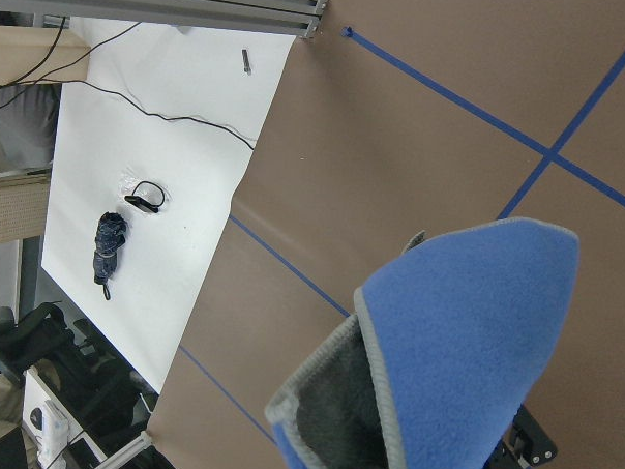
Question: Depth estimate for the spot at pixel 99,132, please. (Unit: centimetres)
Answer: about 124.9 cm

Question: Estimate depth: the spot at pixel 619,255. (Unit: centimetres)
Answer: about 57.3 cm

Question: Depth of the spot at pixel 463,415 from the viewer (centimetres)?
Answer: about 16.2 cm

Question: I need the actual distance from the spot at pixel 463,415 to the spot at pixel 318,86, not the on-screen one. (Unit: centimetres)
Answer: about 64.3 cm

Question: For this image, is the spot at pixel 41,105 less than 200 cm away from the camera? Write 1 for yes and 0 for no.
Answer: 1

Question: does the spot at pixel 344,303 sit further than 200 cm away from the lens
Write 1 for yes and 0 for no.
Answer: 0

